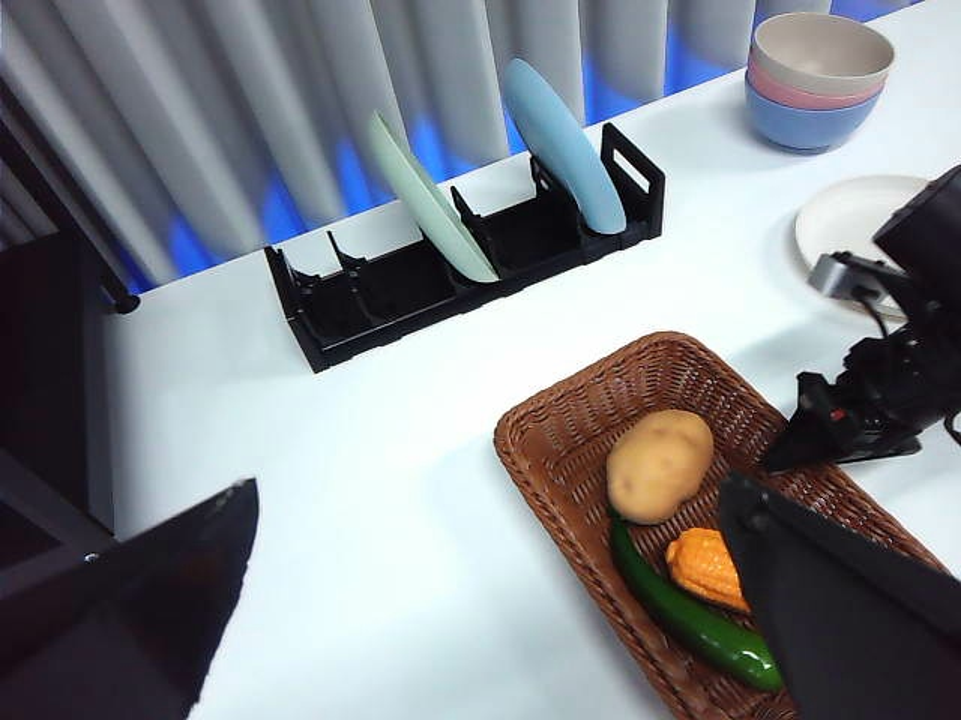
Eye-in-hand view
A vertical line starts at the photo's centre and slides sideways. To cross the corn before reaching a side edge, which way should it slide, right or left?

Right.

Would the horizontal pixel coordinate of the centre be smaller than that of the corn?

Yes.

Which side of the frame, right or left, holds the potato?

Right.

